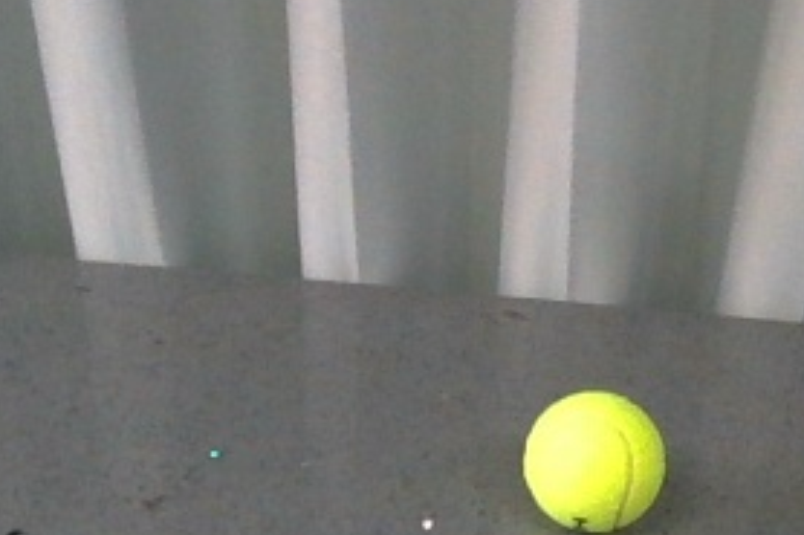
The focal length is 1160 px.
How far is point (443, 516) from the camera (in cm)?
56.1
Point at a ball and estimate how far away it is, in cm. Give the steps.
Position in the image: (594, 458)
Opposite edges: (524, 462), (663, 462)
Size in the image = 663 − 524 = 139 px
Real size ≈ 6.5 cm
Depth = focal length × real size ÷ size in the image = 1160 × 6.5 ÷ 139 = 54.2 cm
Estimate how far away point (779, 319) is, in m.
0.756
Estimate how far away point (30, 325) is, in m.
0.698
